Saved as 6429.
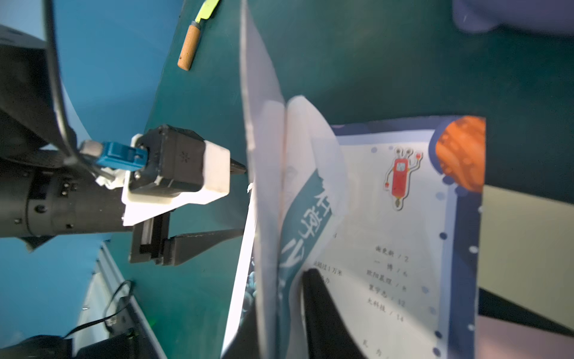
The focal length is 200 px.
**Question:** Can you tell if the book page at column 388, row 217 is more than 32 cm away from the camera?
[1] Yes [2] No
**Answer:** [2]

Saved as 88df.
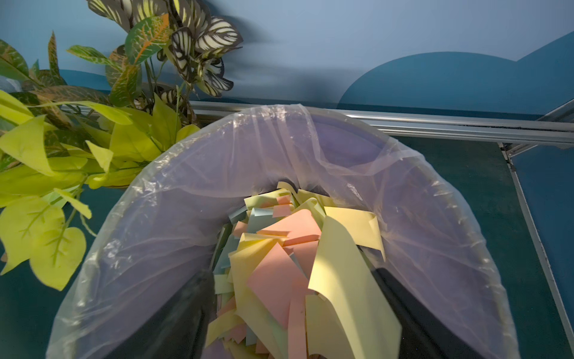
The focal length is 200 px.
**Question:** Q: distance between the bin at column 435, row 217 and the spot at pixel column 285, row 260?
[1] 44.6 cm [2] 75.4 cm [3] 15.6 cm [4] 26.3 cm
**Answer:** [3]

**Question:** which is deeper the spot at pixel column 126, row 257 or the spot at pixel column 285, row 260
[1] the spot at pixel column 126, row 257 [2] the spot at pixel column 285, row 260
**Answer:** [2]

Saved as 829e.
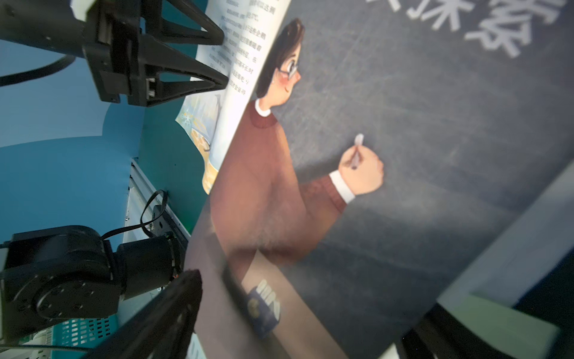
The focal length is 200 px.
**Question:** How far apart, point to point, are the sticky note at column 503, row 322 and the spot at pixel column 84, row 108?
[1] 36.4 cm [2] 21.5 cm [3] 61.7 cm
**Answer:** [3]

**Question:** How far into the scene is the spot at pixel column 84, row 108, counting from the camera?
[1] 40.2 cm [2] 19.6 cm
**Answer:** [1]

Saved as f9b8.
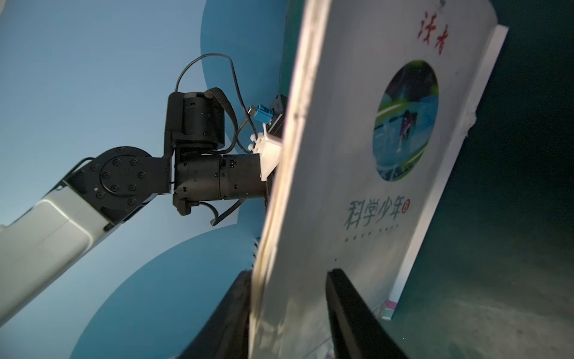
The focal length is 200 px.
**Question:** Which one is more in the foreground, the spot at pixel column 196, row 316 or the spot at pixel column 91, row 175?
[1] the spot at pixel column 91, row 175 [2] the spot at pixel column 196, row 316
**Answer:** [1]

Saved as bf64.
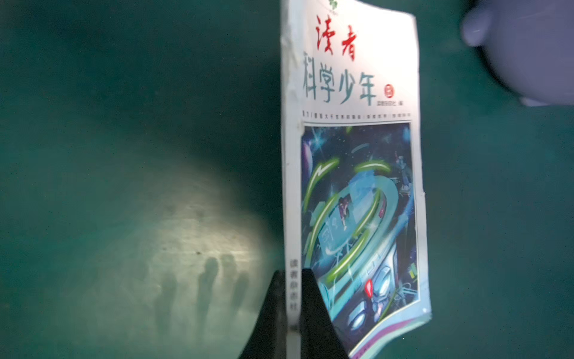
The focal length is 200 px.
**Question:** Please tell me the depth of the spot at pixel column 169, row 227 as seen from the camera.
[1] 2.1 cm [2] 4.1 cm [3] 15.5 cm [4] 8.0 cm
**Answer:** [3]

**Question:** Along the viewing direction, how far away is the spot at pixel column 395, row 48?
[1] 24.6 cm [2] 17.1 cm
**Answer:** [2]

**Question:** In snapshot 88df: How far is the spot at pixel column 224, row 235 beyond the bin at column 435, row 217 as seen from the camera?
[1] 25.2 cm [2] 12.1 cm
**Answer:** [2]

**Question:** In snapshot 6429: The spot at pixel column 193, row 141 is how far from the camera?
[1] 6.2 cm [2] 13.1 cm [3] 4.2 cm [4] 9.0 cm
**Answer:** [2]

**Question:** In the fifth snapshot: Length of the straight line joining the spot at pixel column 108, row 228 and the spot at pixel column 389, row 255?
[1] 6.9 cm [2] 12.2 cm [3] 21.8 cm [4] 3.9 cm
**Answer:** [3]

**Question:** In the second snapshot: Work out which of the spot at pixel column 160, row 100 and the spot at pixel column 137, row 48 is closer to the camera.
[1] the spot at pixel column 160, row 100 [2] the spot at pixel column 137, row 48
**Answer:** [2]

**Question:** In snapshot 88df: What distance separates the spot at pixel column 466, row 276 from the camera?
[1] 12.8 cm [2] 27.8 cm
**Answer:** [1]

